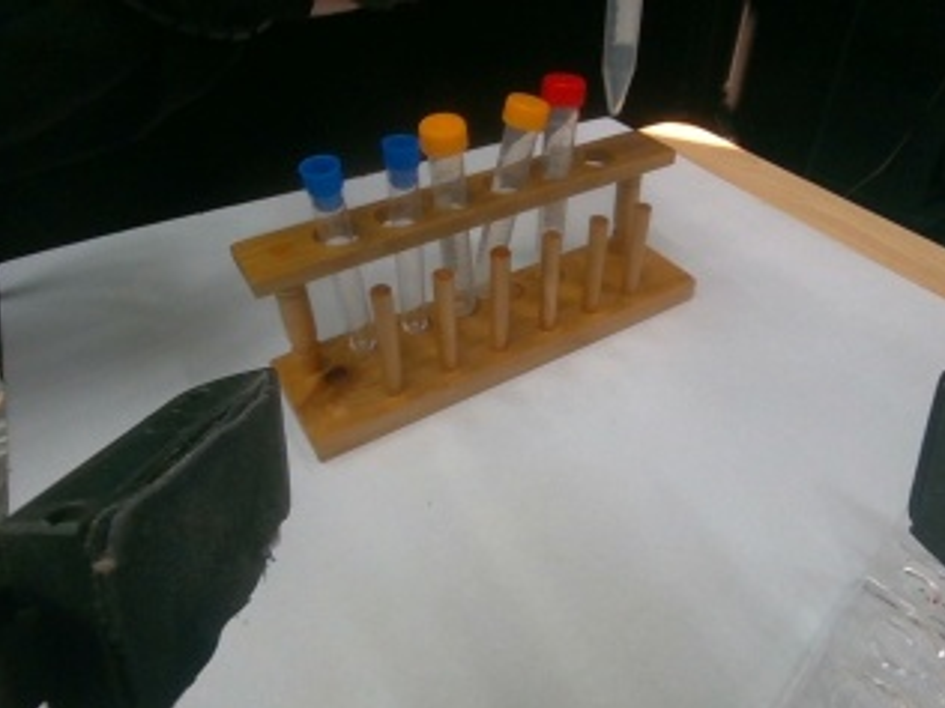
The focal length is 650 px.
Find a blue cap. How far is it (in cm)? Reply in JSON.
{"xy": [402, 153], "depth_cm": 28.0}
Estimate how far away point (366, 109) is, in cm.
117.3
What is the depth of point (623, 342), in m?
0.371
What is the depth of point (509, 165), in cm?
32.5
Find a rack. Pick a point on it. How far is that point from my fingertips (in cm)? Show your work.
Where the fingertips would meet: at (582, 408), depth ≈ 11.2 cm
Rack: at (557, 306), depth ≈ 37.0 cm
Forward = object depth - fingertip depth = 37.0 - 11.2 = 25.8 cm
Right of the fingertips ≈ 0.7 cm
Down from the fingertips ≈ -3.9 cm
Straight-line distance = √(forward² + right² + down²) = √(25.8² + 0.7² + (-3.9)²) = 26.1 cm
